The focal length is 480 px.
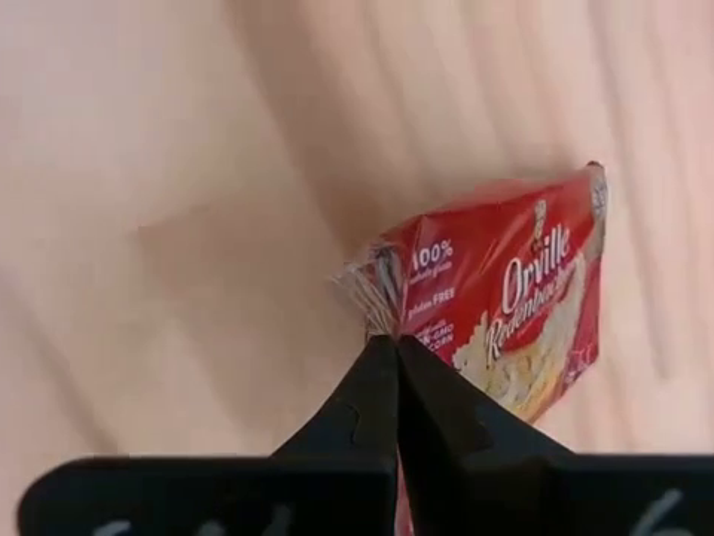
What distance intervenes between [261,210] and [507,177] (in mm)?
107

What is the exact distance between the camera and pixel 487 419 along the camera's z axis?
0.07 metres

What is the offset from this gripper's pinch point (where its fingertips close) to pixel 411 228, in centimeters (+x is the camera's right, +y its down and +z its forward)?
(0.5, -2.9, 1.6)

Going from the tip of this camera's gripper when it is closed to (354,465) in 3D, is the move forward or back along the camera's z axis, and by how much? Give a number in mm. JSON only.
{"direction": "back", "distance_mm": 74}

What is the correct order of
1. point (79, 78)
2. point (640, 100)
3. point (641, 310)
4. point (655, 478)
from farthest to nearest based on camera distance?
point (641, 310), point (640, 100), point (79, 78), point (655, 478)

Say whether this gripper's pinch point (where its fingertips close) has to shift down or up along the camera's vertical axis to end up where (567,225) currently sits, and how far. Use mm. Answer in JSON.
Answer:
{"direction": "up", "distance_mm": 34}

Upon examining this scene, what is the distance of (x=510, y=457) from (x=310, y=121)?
0.16m

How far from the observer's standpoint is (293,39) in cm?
17.9

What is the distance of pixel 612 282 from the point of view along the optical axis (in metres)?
0.24

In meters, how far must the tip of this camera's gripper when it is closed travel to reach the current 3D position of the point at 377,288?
0.02

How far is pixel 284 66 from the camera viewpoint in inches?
7.09

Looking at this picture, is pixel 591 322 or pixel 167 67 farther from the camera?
pixel 591 322

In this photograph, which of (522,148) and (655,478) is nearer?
(655,478)

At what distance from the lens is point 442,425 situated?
6.8 centimetres

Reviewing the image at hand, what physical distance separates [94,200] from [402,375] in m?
0.14

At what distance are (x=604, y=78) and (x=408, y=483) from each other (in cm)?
20.3

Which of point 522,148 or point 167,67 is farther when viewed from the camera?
point 522,148

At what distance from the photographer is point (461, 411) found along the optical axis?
70 millimetres

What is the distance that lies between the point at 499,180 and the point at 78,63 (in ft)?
0.55

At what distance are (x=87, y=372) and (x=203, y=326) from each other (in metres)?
0.05

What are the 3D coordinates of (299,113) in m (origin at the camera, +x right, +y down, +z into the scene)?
(-0.022, -0.059, 0.185)

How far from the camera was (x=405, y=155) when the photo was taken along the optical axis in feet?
0.65

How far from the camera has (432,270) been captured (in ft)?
0.42

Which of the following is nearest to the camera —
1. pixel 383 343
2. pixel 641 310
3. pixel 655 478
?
pixel 655 478

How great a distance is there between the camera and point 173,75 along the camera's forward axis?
17.1 centimetres

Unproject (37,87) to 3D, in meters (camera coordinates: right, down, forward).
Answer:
(-0.108, -0.061, 0.161)

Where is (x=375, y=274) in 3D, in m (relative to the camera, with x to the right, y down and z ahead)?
(0.005, 0.002, 0.126)
